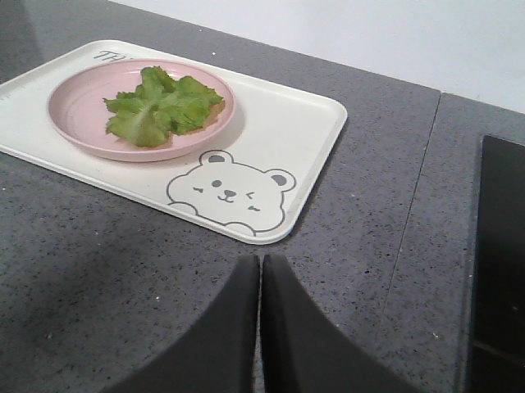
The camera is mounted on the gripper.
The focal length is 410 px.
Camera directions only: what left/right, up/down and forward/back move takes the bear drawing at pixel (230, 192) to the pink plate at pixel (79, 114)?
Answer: left: 6.7 inches, up: 3.4 inches, forward: 2.4 inches
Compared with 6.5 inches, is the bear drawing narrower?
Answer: yes
